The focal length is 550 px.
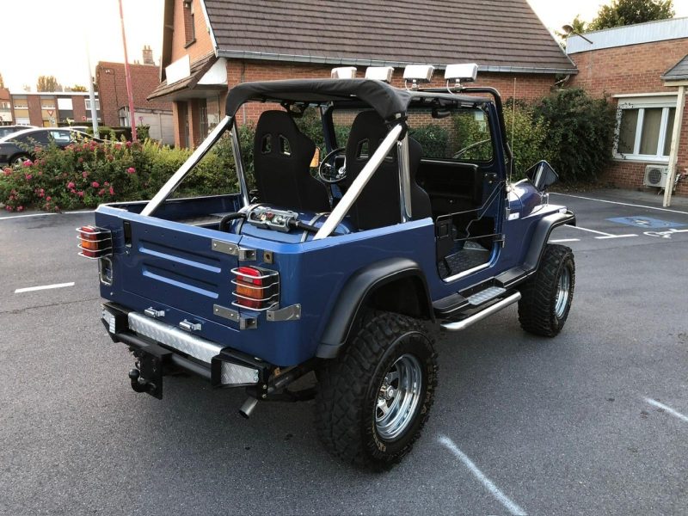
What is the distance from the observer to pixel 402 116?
9.80 ft

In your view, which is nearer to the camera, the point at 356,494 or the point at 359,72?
the point at 356,494

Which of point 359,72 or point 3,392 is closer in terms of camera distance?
point 3,392

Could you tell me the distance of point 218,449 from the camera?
10.1 feet

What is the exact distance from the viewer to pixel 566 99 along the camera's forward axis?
14602mm

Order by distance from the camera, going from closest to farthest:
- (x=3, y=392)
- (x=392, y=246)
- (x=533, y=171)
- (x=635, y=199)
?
(x=392, y=246)
(x=3, y=392)
(x=533, y=171)
(x=635, y=199)

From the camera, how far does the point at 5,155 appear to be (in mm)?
17562

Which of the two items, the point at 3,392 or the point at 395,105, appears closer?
the point at 395,105

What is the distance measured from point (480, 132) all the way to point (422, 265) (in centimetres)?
150

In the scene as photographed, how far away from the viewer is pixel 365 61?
1392 cm

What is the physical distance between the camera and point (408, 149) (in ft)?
10.3

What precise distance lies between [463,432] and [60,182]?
10531mm

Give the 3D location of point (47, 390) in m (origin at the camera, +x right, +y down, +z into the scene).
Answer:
(-2.00, 0.89, 3.69)

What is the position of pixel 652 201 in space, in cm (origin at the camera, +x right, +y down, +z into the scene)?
(733, -134, 1300)

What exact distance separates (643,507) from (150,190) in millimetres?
10597

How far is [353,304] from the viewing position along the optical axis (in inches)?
101

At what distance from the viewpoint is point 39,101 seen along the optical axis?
219ft

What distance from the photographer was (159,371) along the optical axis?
2807 millimetres

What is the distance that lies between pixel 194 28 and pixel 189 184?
6739mm

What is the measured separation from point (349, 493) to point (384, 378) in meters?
0.58

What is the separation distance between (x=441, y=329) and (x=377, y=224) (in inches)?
30.9

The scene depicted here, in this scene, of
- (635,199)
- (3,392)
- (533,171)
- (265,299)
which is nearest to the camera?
(265,299)

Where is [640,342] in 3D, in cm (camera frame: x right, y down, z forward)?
(253, 72, 467)
